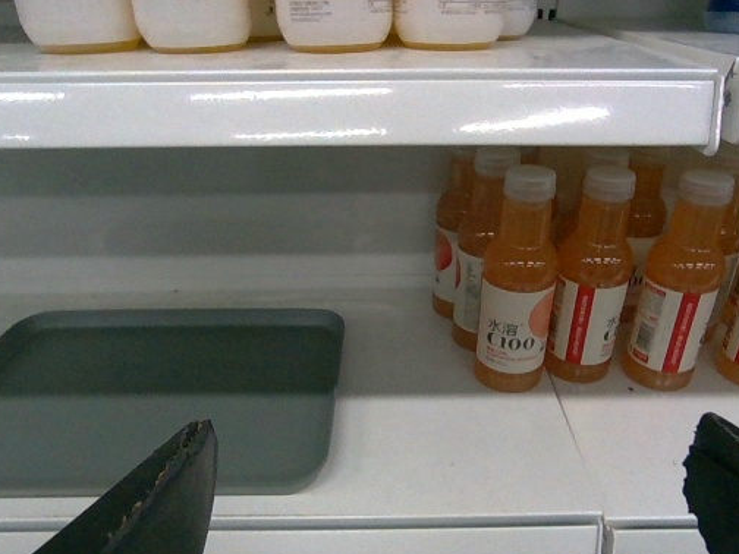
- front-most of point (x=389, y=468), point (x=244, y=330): point (x=389, y=468)
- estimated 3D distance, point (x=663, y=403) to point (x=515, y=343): 5.9 inches
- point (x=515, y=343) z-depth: 19.7 inches
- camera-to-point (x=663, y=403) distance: 20.2 inches
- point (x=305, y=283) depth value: 27.5 inches
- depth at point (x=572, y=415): 19.7 inches
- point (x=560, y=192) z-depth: 20.1 inches
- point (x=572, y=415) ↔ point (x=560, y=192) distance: 7.7 inches
